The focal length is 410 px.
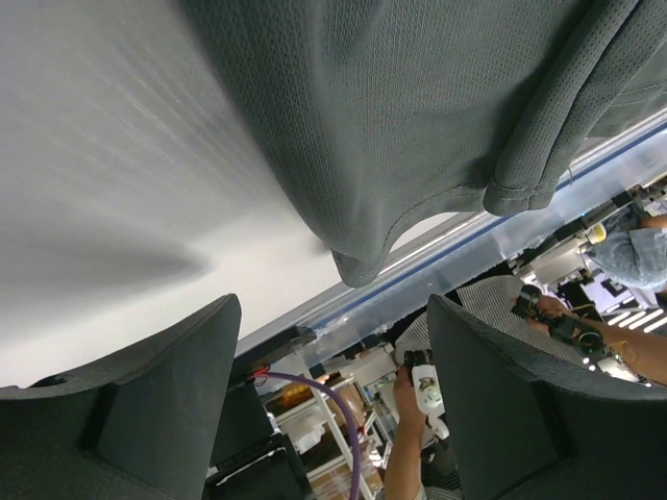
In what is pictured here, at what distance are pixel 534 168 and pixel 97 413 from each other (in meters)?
0.15

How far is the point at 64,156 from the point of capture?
0.245 ft

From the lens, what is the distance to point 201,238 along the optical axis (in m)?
0.13

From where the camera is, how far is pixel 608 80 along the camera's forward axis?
0.12m

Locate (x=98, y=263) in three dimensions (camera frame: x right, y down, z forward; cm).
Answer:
(-6.6, 0.2, 11.3)

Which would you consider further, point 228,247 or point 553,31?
point 228,247

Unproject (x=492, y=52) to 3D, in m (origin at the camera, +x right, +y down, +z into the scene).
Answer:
(0.041, -0.054, 0.106)

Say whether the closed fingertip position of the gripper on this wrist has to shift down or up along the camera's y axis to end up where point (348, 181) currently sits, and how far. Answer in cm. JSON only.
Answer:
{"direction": "up", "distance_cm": 3.9}

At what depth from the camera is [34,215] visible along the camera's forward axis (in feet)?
0.28

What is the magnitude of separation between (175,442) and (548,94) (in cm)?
13.9

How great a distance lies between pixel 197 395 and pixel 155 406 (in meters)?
0.02

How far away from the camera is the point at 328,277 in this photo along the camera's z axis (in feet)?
0.84

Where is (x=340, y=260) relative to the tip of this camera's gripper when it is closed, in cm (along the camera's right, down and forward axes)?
(0.3, -1.5, 3.1)

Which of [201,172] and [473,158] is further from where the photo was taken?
[473,158]

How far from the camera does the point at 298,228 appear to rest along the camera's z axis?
161mm

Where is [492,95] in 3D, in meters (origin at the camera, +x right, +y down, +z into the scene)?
(0.048, -0.050, 0.126)

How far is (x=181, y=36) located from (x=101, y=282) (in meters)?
0.09

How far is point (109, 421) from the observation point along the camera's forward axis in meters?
0.07

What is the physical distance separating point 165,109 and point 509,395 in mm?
87

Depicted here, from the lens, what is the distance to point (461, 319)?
11.6cm

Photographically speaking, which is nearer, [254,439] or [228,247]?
[228,247]

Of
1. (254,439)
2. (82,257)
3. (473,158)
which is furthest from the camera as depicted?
(254,439)

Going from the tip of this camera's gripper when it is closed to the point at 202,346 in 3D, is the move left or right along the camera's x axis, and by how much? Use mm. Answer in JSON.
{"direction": "left", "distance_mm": 35}

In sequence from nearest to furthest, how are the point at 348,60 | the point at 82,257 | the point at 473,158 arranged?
the point at 348,60, the point at 82,257, the point at 473,158

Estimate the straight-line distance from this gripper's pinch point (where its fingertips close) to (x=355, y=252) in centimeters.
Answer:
2.4

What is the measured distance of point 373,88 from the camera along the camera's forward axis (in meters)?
0.10

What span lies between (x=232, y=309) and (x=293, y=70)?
9.2cm
